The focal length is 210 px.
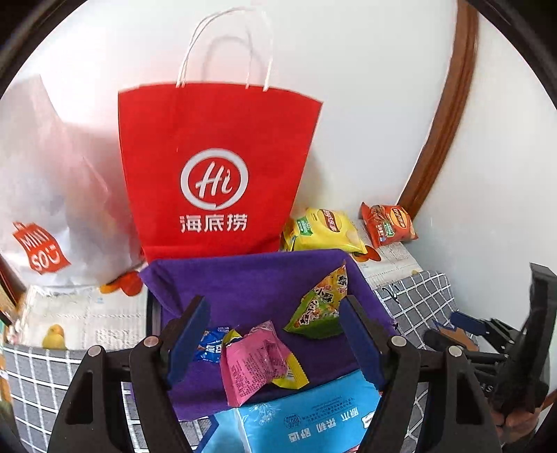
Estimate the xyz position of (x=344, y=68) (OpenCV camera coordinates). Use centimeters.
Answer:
(12.6, -31.0, 27.3)

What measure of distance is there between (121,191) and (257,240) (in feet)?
0.779

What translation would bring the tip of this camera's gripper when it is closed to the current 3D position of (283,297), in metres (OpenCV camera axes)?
(0.014, 0.051, 0.191)

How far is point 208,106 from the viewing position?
18.0cm

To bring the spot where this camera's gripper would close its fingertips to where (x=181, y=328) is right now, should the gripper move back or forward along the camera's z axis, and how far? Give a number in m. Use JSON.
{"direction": "back", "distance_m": 0.052}

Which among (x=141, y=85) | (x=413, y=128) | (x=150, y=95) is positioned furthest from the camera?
(x=413, y=128)

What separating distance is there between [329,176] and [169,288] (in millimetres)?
380

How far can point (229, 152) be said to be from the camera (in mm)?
226

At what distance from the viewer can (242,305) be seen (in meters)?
0.299

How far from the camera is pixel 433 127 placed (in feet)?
1.359

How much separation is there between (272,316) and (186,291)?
0.131 metres

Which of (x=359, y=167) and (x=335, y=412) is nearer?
(x=335, y=412)

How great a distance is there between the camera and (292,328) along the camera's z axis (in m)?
0.275

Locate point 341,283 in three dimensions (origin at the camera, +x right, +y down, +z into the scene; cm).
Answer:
(9.9, 6.1, 30.3)

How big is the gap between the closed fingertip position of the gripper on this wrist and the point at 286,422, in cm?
13.4

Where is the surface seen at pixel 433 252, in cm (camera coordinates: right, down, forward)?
(49.0, 3.3, 52.6)

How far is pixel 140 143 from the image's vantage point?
0.179m

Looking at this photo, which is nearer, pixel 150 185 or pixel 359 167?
pixel 150 185

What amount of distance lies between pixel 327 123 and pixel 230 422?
1.598 feet

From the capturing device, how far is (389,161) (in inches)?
18.41

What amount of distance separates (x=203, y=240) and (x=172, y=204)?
0.076 meters

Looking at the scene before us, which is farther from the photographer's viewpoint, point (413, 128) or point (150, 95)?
point (413, 128)

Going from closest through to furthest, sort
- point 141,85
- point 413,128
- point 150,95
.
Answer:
point 150,95 < point 141,85 < point 413,128

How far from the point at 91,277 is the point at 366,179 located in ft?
1.970

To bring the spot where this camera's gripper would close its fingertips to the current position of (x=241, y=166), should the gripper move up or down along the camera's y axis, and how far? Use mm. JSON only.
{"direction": "up", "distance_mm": 125}

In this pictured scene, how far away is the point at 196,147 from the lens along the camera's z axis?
20.9 cm

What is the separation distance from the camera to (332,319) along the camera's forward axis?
24.9 centimetres
